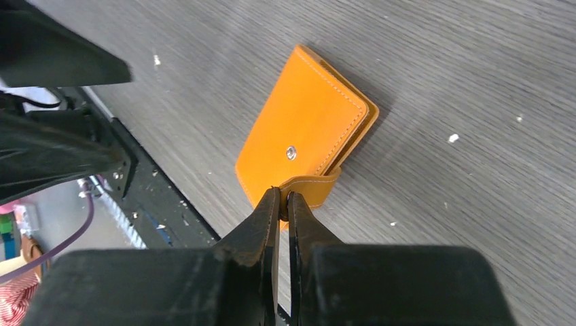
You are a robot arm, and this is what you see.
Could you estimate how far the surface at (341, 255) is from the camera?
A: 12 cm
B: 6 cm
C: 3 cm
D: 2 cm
C
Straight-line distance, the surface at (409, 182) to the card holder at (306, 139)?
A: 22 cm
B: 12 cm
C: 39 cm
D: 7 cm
D
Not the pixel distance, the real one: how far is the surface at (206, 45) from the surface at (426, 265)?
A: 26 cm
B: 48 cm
A
